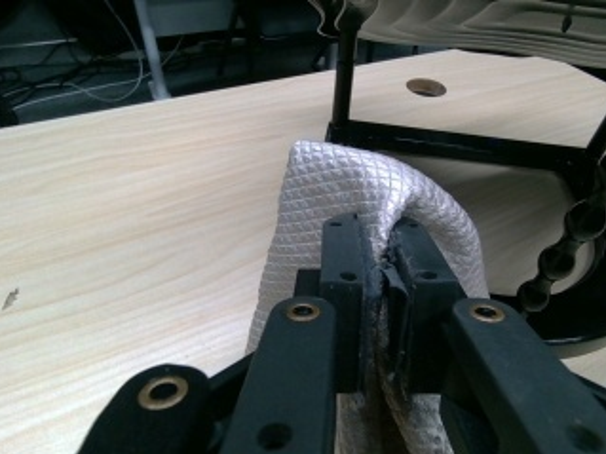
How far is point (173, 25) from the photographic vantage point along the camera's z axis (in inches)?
59.88

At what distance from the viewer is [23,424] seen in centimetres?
21.7

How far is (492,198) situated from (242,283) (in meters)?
0.23

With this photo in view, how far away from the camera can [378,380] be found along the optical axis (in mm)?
91

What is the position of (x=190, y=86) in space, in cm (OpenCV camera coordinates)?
(-46.9, -59.4, 177.7)

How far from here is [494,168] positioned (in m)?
0.38

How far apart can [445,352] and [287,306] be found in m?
0.03

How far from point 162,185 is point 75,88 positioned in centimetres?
169.2

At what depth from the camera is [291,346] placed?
0.06 metres

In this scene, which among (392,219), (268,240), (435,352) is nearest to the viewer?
(435,352)

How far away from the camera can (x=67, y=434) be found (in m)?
0.21

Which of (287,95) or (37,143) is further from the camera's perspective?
(287,95)

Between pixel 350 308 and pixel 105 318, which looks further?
pixel 105 318

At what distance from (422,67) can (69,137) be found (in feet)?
1.39

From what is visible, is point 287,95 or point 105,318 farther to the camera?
point 287,95

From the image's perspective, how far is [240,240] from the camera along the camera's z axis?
30.9 centimetres

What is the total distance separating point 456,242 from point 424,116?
0.35 m

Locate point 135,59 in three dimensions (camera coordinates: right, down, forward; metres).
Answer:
(-0.739, -0.744, 1.886)

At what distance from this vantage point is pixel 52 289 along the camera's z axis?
277 mm

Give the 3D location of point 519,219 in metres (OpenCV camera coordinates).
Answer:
(0.181, -0.006, 0.331)

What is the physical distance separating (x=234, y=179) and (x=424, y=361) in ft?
0.99

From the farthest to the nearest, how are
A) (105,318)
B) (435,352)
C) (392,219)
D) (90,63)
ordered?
(90,63), (105,318), (392,219), (435,352)

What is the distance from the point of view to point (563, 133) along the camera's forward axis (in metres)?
0.43
